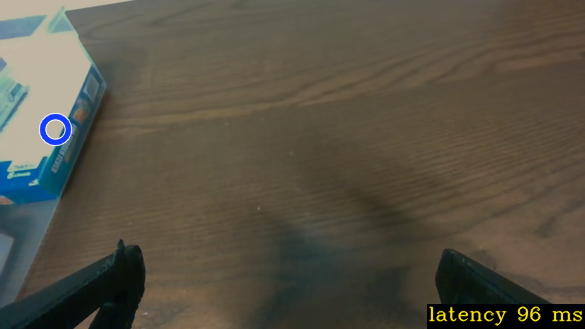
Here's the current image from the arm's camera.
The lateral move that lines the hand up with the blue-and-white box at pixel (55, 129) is 224 mm left.
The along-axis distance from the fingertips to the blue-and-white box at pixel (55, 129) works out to 193 mm.
